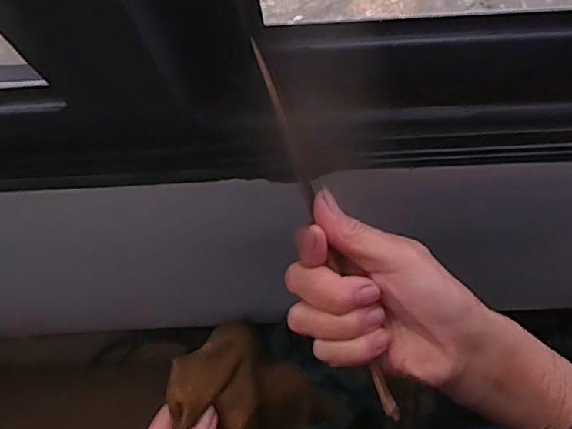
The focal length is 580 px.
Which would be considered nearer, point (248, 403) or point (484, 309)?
point (484, 309)

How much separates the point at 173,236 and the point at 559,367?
60.68 inches

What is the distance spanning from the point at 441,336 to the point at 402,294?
30 millimetres

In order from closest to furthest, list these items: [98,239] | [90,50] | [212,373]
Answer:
[90,50] < [212,373] < [98,239]

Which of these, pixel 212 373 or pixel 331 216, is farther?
pixel 212 373

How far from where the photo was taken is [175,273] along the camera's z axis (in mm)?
1772

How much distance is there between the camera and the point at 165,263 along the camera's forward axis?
1774 mm

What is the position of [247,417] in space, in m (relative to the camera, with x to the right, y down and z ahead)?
(-0.025, 0.135, 0.384)

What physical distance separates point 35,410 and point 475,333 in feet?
4.984

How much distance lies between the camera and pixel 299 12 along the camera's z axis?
397 mm

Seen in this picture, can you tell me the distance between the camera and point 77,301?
5.613 ft

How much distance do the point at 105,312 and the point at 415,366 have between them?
1.555m

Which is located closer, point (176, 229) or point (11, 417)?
point (11, 417)

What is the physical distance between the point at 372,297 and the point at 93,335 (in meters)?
1.422

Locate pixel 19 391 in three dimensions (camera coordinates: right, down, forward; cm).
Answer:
(-69.6, 46.5, 155.9)

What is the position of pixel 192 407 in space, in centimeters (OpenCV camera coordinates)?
(-6.0, 12.4, 37.4)

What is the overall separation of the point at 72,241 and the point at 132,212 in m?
0.185

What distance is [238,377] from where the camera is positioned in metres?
0.389

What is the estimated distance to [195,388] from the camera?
0.378 metres

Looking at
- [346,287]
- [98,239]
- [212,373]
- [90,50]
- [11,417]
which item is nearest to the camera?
[90,50]

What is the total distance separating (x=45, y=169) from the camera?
1.192 ft

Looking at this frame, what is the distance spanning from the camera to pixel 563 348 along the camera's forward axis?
1.356 metres

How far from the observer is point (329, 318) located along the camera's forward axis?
0.301 metres
